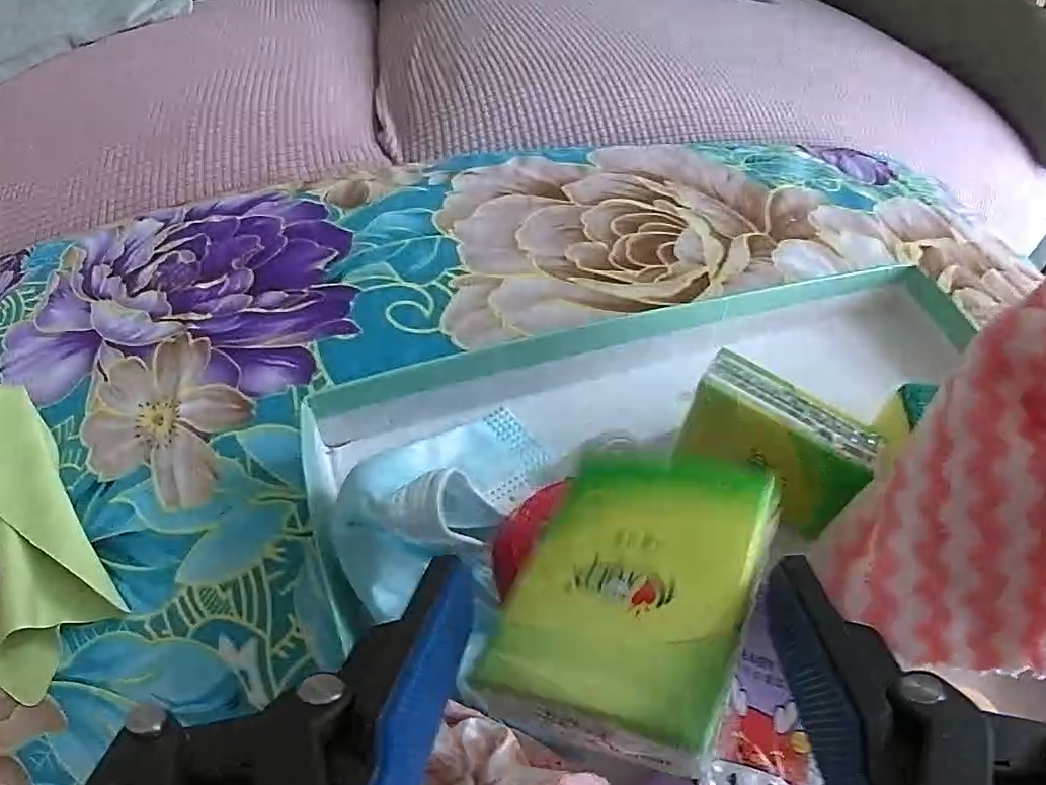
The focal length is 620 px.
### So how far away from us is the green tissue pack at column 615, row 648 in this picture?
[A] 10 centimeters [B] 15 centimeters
A

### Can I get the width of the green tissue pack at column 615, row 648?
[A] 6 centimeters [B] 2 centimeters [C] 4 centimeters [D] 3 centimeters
C

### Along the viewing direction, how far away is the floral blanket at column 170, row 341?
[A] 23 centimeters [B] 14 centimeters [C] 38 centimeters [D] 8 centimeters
A

